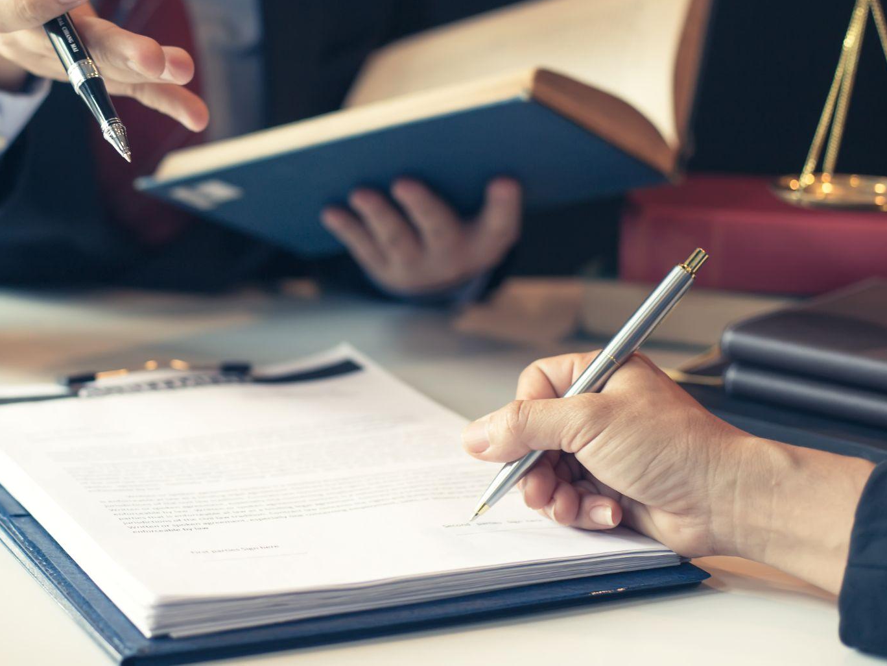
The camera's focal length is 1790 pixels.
Question: how long the silver pen at (x=606, y=362) is? Report lengths in centimetres.
Answer: ~13.3 centimetres.

Question: How far apart are the silver pen at (x=606, y=362) and the contract document at (x=270, y=495) in real space, point to point? Report lengths in centimetres.
Answer: ~13.9 centimetres.

Question: open gripper how much for the silver pen at (x=606, y=362)? Report lengths in centimetres.
Answer: ~0.9 centimetres.

Question: The contract document — depth? Report lengths in centimetres.
Answer: ~69.5 centimetres.

